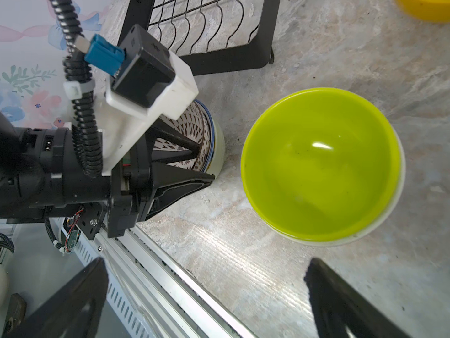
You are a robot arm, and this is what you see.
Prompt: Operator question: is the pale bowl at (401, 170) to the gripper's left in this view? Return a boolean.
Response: False

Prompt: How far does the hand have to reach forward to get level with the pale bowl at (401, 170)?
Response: About 53 mm

